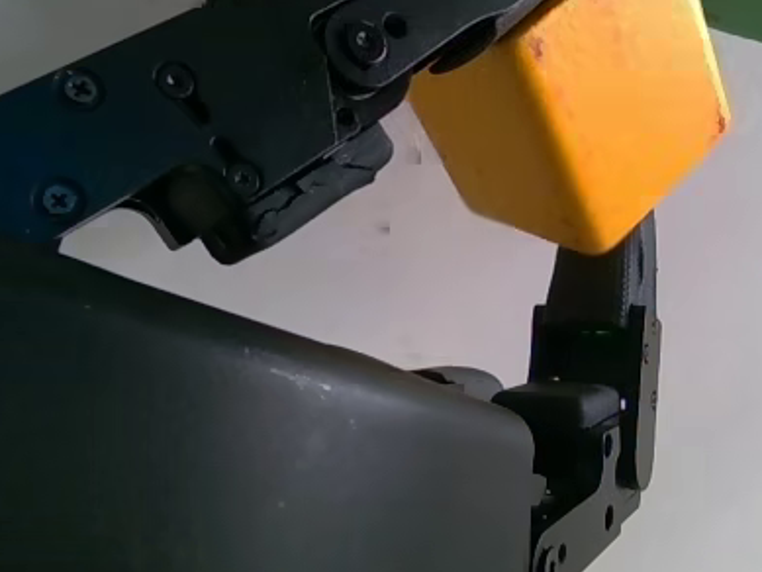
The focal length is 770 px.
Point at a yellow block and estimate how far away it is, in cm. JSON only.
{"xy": [572, 128], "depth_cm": 12.6}
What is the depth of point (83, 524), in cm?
5.4
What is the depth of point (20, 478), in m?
0.051
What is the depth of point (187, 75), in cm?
8.0
